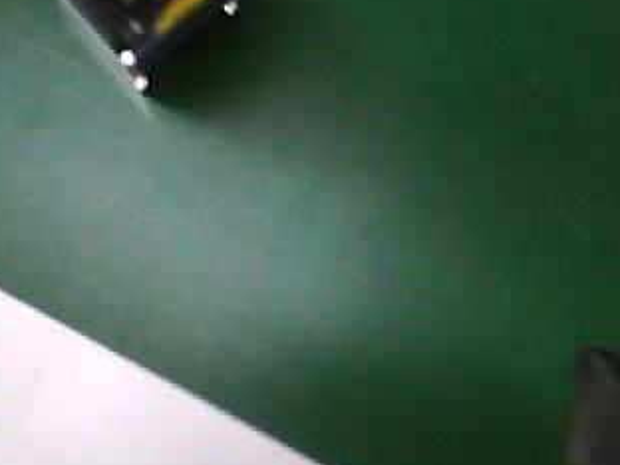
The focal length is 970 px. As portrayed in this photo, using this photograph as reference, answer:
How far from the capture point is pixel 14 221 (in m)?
0.209

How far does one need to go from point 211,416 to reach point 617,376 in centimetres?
17.7

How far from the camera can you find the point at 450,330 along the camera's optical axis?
20.6cm

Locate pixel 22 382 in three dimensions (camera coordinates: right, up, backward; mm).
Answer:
(-81, -42, -273)

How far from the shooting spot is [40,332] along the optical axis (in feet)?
0.901

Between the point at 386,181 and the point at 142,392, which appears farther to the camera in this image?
the point at 142,392

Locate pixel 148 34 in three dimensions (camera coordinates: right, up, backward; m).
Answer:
(-0.032, 0.039, -0.187)

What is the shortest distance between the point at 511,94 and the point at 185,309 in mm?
84

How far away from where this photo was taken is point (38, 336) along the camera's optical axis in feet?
0.901

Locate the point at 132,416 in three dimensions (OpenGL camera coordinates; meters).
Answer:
(-0.049, -0.051, -0.271)

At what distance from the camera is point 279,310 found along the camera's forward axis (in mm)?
206

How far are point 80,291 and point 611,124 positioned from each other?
0.118 metres

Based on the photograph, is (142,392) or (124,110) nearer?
(124,110)

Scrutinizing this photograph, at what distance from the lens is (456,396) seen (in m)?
0.204

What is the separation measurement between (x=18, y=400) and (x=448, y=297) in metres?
0.133

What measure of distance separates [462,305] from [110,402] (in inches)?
4.49

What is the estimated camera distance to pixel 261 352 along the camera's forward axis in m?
0.205

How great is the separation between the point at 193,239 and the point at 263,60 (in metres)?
0.043

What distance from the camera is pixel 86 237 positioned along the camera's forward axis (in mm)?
209

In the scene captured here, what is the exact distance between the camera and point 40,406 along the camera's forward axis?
0.272 metres
